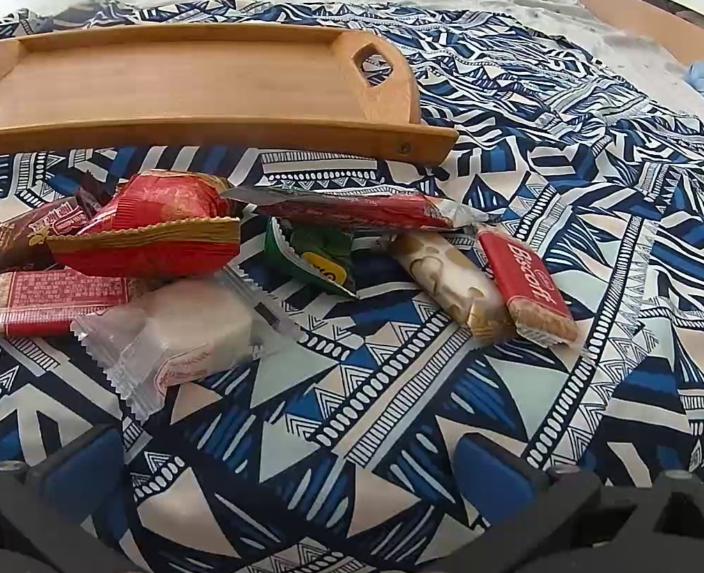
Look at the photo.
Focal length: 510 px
1. how far away is the red Biscoff packet at (525, 285) from the camera in this shot
About 0.192m
2. Judge whether the surface at (484, 174) lies more than 0.1m away from the camera.
Yes
3. How far into the scene is the red bag at (152, 230), counting from the camera?
About 0.151m
4. How far away from the viewer does the green packet at (320, 257) sit?
About 0.194m
5. Checking: how far is the nougat bar at (452, 281) from my camera right now?
About 0.190m
6. Less than 0.9m between the lens and the surface at (428, 69)?
Yes
